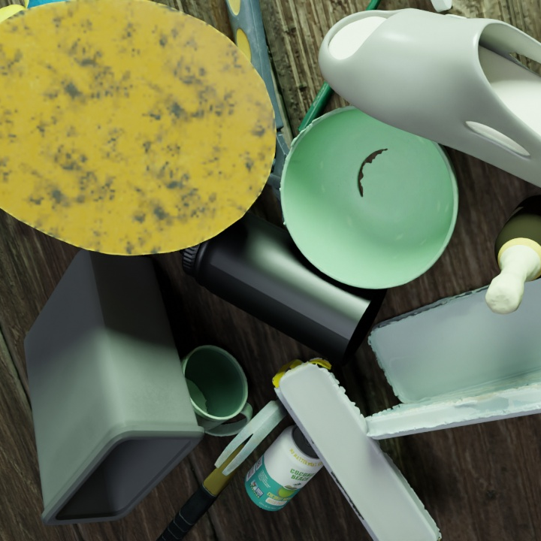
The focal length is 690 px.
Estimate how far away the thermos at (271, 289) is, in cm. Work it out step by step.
Edge pixels: (188, 248), (359, 347)
True size across the line of sight ≈ 18.6 cm
Size in pixels = √((359 − 188)² + (347 − 248)²) = 198 px
Depth = focal length × true size ÷ size in pixels = 690 × 18.6 ÷ 198 = 64.8 cm
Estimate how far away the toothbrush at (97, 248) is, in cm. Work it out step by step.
Edge pixels: (24, 224), (158, 254)
True size across the line of sight ≈ 15.5 cm
Size in pixels = √((158 − 24)² + (254 − 224)²) = 137 px
Depth = focal length × true size ÷ size in pixels = 690 × 15.5 ÷ 137 = 78.1 cm
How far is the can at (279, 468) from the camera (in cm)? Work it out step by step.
Edge pixels: (308, 442), (251, 500)
True size across the line of sight ≈ 8.7 cm
Size in pixels = √((308 − 251)² + (500 − 442)²) = 81 px
Depth = focal length × true size ÷ size in pixels = 690 × 8.7 ÷ 81 = 74.1 cm
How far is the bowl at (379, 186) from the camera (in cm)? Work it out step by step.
Edge pixels: (353, 106), (353, 287)
True size across the line of sight ≈ 15.2 cm
Size in pixels = 287 − 106 = 181 px
Depth = focal length × true size ÷ size in pixels = 690 × 15.2 ÷ 181 = 57.9 cm
